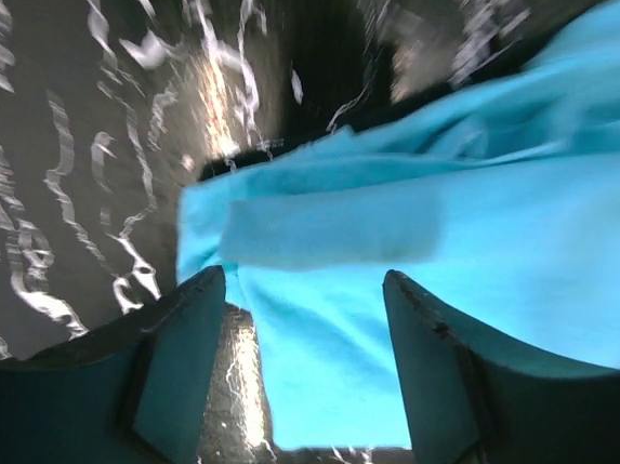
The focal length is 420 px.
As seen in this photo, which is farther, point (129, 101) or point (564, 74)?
point (129, 101)

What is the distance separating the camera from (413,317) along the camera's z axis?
4.58 inches

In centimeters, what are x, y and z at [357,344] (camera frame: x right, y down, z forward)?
(2.2, 5.2, 19.7)

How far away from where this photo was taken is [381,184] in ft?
0.529

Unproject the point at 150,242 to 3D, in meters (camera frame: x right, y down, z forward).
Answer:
(-0.079, 0.005, 0.208)

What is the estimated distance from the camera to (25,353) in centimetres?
24.8

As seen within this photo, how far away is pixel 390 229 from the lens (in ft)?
0.515

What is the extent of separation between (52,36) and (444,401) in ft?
0.620

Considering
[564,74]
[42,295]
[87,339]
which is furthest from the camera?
[42,295]

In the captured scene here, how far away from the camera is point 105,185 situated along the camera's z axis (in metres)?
0.194

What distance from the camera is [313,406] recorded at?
21.3 centimetres

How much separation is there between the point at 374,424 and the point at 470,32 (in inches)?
7.41

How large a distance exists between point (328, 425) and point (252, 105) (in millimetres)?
164

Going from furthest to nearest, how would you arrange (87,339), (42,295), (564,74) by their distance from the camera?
1. (42,295)
2. (564,74)
3. (87,339)

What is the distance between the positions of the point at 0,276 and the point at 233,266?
13.9cm

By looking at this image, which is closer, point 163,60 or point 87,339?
point 87,339

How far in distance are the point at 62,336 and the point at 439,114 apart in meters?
0.233

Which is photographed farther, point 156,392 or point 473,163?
point 473,163

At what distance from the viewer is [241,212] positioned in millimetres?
164

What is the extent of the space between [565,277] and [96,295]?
22.7 cm

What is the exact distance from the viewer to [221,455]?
0.942 ft

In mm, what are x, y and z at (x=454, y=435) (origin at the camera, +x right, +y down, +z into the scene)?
(29, 41, 84)

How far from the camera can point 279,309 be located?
0.189m
